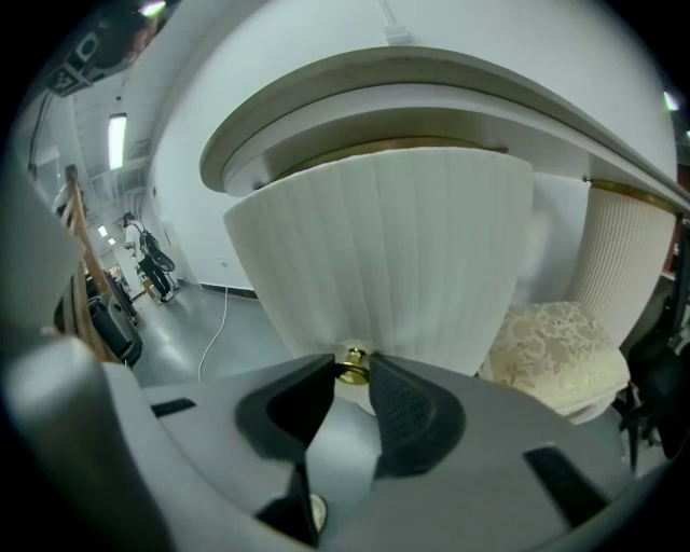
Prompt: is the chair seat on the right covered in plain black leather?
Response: no, the seat on the right has a cream fabric with a floral pattern.

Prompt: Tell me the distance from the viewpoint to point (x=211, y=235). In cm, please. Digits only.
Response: 122.1

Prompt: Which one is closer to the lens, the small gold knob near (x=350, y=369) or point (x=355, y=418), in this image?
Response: small gold knob near (x=350, y=369)

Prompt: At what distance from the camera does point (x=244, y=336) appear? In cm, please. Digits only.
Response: 96.5

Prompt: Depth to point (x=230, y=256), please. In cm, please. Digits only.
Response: 124.7

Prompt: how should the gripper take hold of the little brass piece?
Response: pinch it gently between both fingertips

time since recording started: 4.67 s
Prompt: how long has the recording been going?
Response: it's been going for 4.67 seconds.

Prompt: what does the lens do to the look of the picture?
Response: strong fisheye distortion with dark corners

